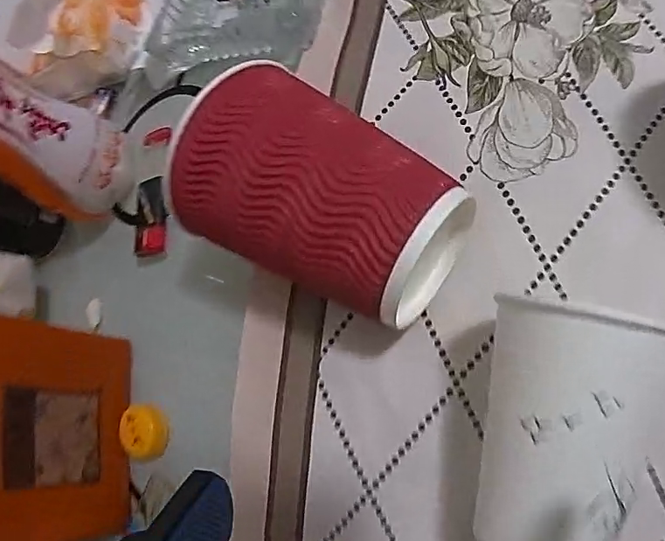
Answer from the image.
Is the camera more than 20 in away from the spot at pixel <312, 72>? No
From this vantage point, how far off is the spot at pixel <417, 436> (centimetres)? 22.5
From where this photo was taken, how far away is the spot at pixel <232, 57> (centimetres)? 32.7
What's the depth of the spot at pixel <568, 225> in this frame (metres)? 0.219
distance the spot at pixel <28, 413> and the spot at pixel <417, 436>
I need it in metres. 0.194
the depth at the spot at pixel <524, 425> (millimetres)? 156
